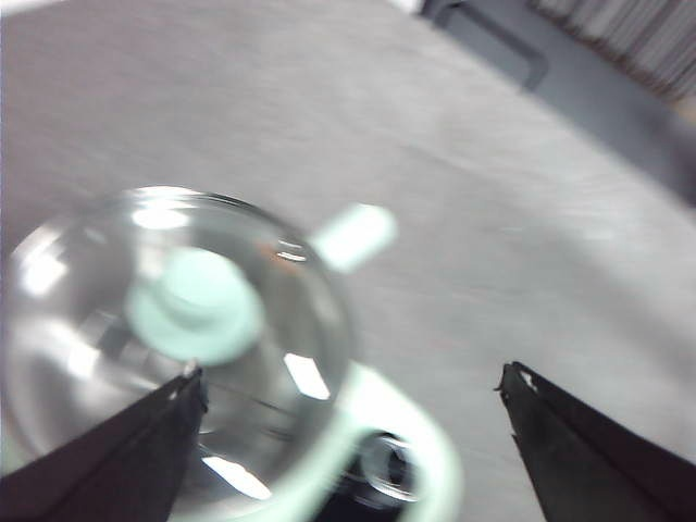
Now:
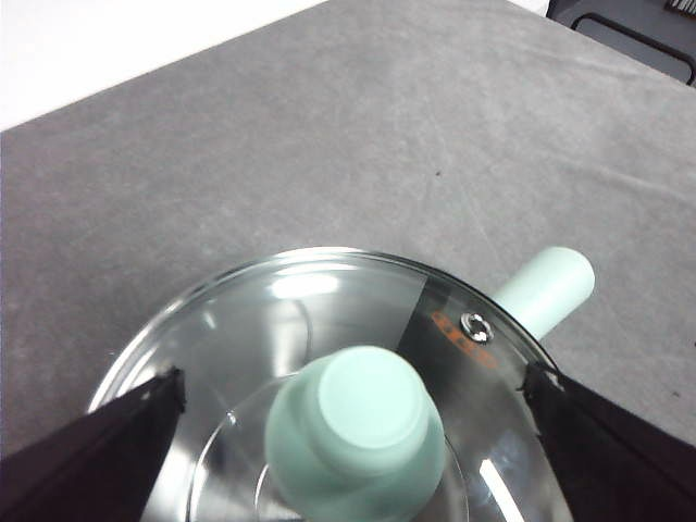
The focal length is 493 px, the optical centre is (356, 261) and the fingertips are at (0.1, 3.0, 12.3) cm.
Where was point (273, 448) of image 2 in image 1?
[139, 313]
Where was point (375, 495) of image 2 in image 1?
[205, 336]
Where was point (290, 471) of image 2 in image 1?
[148, 325]
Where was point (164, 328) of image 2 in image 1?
[54, 240]
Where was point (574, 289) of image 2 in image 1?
[382, 238]
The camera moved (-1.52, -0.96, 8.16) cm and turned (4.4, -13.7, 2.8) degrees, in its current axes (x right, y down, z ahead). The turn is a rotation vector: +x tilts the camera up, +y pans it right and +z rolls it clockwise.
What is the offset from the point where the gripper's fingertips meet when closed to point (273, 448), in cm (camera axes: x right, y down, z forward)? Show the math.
Match in image 1: (139, 313)
Lens distortion: small
With the camera's turn undone = (139, 313) rotated by (-4.4, 13.7, -2.8) degrees = (270, 354)
Parallax in y = 354 - 448 = -94 px
Pixels from centre = 354 - 261 = 93 px
Depth = (focal length * move down - pixels from centre * move ahead) / parallax = (493 * (-0.96) - 93 * 8.16) / (-94) = (-473.28 - 758.88) / (-94) = -1232.16 / (-94) = 13.1 cm
Right of the camera = (x - centre x) * depth / focal length = (273 - 356) * 13.1 / 493 = -2.2 cm
Down from the camera = (y - centre y) * depth / focal length = (448 - 261) * 13.1 / 493 = 5.0 cm
Offset = (right, down, depth) - fingertips = (-2.2, 5.0, 13.1) - (0.1, 3.0, 12.3) = (-2.3, 2.0, 0.8) cm
Between the fingers? no
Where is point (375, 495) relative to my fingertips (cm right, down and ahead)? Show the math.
Match in image 1: (205, 336)
Lens distortion: small
With the camera's turn undone = (205, 336) rotated by (-4.4, 13.7, -2.8) degrees = (331, 376)
Parallax in y = 376 - 495 = -119 px
Pixels from centre = 376 - 261 = 115 px
Depth = (focal length * move down - pixels from centre * move ahead) / parallax = (493 * (-0.96) - 115 * 8.16) / (-119) = (-473.28 - 938.4) / (-119) = -1411.68 / (-119) = 11.9 cm
Right of the camera = (x - centre x) * depth / focal length = (375 - 356) * 11.9 / 493 = 0.5 cm
Down from the camera = (y - centre y) * depth / focal length = (495 - 261) * 11.9 / 493 = 5.6 cm
Offset = (right, down, depth) - fingertips = (0.5, 5.6, 11.9) - (0.1, 3.0, 12.3) = (0.4, 2.6, -0.4) cm
Between the fingers? no
